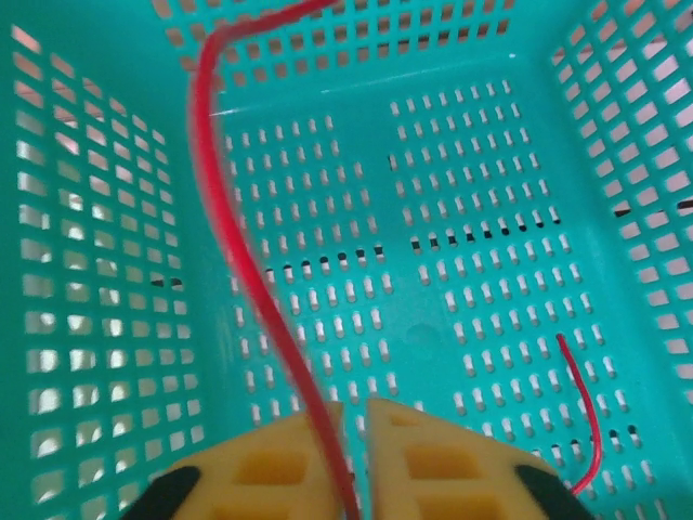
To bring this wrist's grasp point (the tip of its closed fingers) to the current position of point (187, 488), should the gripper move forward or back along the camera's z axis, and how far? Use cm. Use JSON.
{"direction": "back", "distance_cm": 3.4}

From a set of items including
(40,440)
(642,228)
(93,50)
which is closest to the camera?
(40,440)

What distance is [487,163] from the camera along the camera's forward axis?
0.22 m

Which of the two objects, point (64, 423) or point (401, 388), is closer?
point (64, 423)

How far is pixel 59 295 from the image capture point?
0.12 meters

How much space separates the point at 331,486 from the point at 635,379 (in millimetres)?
183

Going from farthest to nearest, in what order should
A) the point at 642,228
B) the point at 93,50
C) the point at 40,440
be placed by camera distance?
1. the point at 642,228
2. the point at 93,50
3. the point at 40,440

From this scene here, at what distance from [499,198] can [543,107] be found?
0.06 metres

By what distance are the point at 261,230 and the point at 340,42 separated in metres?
0.10

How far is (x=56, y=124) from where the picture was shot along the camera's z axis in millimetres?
139

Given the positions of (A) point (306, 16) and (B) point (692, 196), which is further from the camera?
(A) point (306, 16)

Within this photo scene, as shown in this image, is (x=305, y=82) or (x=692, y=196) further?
(x=305, y=82)

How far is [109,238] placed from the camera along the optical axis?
0.499 ft

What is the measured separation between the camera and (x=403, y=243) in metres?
0.21

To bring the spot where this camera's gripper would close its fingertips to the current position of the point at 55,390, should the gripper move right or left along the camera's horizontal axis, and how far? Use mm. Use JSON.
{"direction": "left", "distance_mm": 81}

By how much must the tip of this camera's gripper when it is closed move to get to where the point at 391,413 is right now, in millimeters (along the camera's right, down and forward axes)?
(7, -6, -11)

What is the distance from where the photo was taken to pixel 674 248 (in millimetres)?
174

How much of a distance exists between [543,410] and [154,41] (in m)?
0.23

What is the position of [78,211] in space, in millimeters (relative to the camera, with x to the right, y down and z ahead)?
(-88, -17, 139)

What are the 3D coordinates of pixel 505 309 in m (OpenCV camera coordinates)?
(0.074, 0.021, 0.199)

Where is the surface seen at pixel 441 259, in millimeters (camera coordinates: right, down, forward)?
(46, -2, 206)

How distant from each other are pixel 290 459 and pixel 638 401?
7.16 inches

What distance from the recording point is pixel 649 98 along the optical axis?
17.5 centimetres

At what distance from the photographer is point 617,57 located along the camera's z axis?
18.5 centimetres

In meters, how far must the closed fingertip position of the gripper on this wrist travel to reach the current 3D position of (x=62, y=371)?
0.09

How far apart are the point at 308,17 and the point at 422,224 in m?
0.11

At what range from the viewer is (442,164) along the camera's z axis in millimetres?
217
